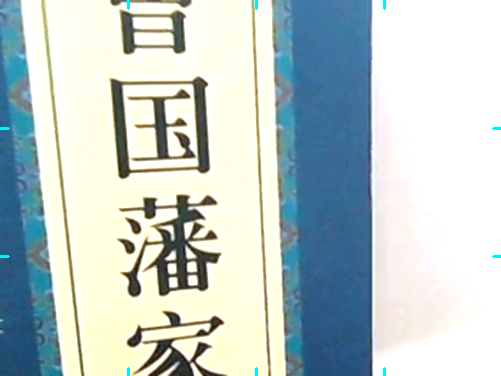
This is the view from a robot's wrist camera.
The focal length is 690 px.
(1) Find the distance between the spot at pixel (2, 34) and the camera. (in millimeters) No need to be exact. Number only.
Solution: 85
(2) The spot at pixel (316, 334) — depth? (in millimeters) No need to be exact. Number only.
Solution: 95
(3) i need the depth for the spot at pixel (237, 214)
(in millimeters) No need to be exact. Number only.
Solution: 91
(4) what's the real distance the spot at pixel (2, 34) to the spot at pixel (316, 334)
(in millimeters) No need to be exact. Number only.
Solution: 54
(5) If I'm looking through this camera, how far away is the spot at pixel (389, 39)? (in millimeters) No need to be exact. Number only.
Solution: 108
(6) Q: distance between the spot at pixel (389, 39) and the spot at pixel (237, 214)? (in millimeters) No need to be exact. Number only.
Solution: 39
